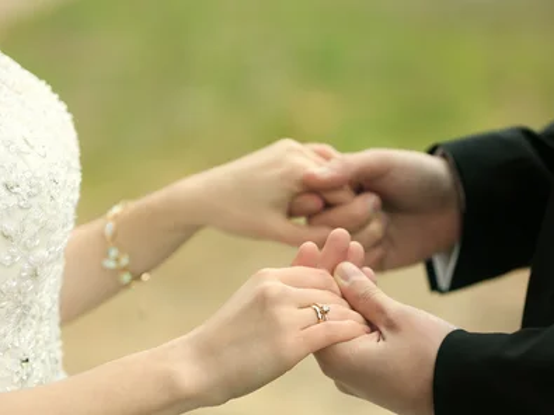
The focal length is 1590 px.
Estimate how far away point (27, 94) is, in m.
1.209
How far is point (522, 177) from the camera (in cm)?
140.8
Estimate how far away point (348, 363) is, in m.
1.181
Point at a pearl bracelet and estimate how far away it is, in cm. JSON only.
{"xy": [115, 253], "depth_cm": 139.1}
